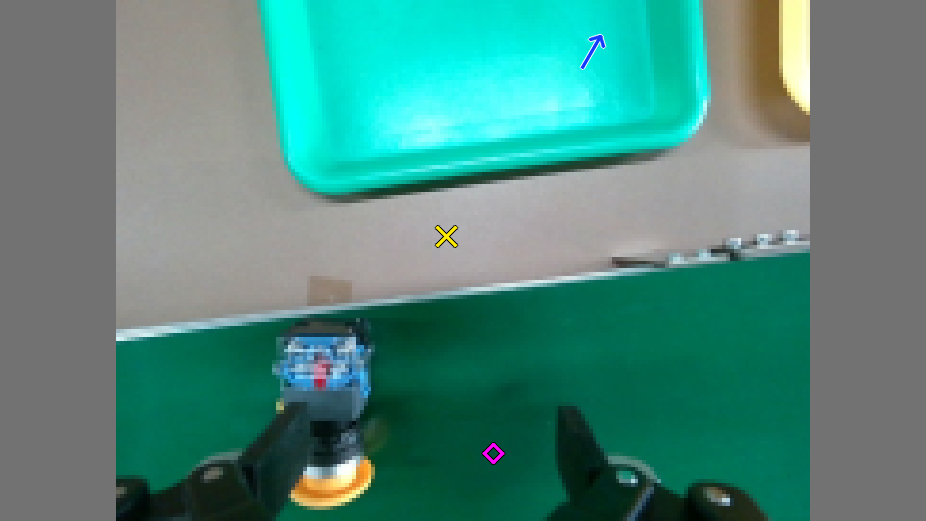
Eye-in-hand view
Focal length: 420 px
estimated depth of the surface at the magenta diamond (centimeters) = 21
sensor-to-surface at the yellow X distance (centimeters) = 27
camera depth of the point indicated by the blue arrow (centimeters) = 26
